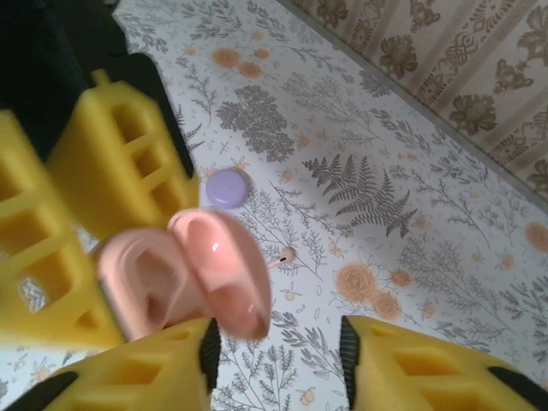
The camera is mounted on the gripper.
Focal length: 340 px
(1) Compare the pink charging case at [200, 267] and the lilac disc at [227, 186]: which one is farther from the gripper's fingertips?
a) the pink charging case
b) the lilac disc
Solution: b
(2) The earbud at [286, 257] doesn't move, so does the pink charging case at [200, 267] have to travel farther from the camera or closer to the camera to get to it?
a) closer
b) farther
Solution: b
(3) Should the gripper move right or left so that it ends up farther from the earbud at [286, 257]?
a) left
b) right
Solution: a
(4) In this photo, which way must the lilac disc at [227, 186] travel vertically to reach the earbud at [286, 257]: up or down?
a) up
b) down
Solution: b
